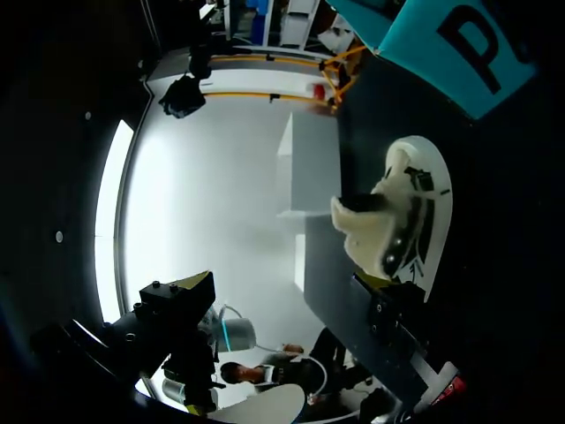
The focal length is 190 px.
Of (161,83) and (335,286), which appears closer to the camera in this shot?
(335,286)

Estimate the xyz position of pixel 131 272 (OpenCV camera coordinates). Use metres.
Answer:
(-1.652, 0.676, 1.427)

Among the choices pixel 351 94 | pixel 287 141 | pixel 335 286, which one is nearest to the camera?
pixel 351 94

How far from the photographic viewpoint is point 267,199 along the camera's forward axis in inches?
68.10

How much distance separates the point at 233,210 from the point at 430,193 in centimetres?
163.7

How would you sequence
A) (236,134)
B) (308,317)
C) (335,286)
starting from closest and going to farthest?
(335,286) < (308,317) < (236,134)

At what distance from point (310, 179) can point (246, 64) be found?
2074 mm

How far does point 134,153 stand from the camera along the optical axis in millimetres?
1611

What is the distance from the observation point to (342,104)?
0.462m

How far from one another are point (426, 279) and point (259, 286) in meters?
1.613

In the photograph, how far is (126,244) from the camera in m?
1.464

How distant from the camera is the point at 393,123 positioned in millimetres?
265

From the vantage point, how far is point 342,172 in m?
0.489

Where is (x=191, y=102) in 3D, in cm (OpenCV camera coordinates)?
(-72.9, -84.1, 116.0)

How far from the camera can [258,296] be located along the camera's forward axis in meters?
1.587

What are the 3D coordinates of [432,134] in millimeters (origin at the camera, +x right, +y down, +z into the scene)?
(204, -104, 180)

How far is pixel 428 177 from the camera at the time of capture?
16.1 centimetres

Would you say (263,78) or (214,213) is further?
(263,78)

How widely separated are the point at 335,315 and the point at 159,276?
175.3 cm

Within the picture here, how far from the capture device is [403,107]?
0.230 meters

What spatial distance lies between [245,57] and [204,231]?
184.0cm

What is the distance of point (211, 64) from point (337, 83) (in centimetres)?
155.2
